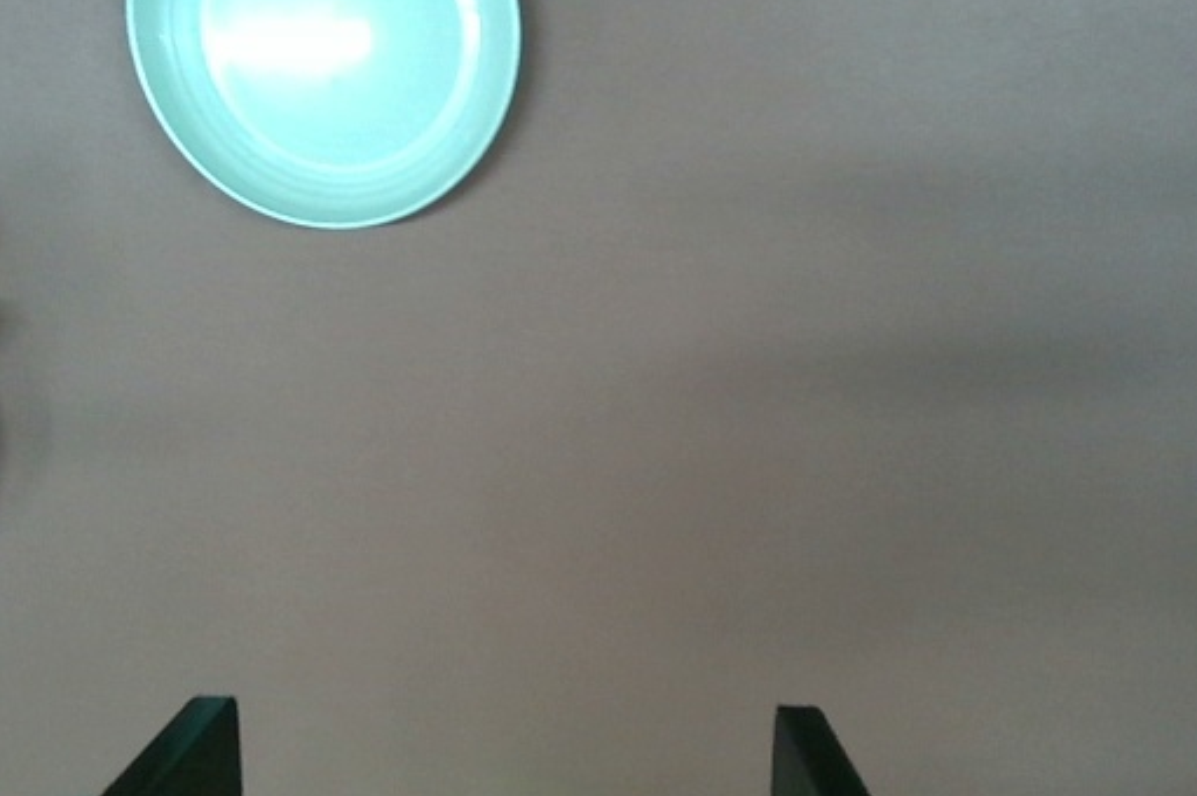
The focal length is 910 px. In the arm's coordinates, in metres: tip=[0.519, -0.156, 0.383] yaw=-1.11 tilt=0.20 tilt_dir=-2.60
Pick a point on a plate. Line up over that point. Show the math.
Plate: pixel (326, 15)
Where the gripper would land: (535, 330)
Offset right in the picture ≈ -0.106 m
Offset up in the picture ≈ 0.173 m
Picture right, in the arm's axes = (cos(yaw), sin(yaw)) = (cos(-1.11), sin(-1.11)) = (0.445, -0.896)
Picture up, in the arm's axes = (-sin(yaw), cos(yaw)) = (0.896, 0.445)
Move = offset right · picture right + offset up · picture up = -0.106 · (0.445, -0.896) + 0.173 · (0.896, 0.445) = (0.108, 0.172) m
Target = tip + move = (0.519, -0.156) + (0.108, 0.172) = (0.627, 0.016) m
Length of the move = √(0.108² + 0.172²) = 0.203 m
Lined up to begin with (within 0.02 m)? 0.203 ≥ 0.02, so no
